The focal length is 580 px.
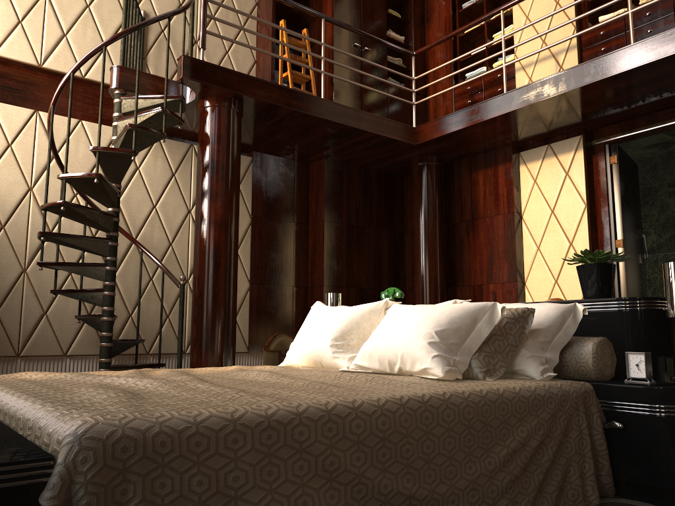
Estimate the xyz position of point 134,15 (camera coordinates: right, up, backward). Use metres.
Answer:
(-1.56, 1.83, -4.49)

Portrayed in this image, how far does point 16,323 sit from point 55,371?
43cm

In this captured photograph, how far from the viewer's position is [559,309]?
6.85ft

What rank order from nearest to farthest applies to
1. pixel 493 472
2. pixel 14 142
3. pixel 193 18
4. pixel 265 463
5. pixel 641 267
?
pixel 265 463 → pixel 493 472 → pixel 14 142 → pixel 193 18 → pixel 641 267

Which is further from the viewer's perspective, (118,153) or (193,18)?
(193,18)

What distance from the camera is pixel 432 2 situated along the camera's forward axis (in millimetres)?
6304

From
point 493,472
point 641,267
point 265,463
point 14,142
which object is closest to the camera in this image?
point 265,463

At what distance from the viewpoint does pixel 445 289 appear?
17.7ft

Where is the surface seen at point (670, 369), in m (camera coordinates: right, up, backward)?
(1.21, -0.43, -2.12)

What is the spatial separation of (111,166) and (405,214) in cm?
321

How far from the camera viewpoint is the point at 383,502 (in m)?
1.28

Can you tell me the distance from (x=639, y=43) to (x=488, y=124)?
125 centimetres

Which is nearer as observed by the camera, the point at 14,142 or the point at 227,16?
the point at 14,142

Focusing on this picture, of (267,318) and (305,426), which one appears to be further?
(267,318)

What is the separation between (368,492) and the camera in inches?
49.6

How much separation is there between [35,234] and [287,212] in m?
2.18

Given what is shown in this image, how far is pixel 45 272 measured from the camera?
164 inches

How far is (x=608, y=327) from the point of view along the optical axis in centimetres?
218

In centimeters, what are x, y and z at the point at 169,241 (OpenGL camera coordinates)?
(-137, 9, -478)

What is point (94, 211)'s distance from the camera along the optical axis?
12.4 feet

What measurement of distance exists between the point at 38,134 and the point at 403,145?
2928mm

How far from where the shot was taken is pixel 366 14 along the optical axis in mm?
5854

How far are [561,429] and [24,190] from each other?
3.88m
